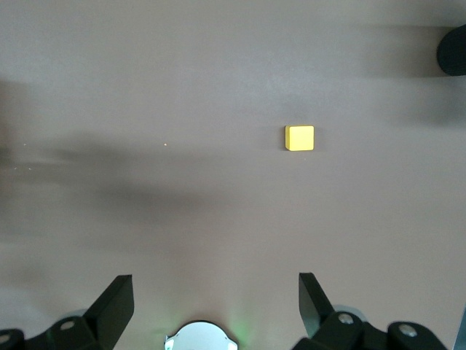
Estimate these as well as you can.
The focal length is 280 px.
Ignore everything else; how wide is the yellow block near x=298, y=135 (m)? Answer: Around 0.056 m across.
Could you estimate how far the yellow block near x=298, y=135 is from the camera (m)? Answer: About 0.577 m.
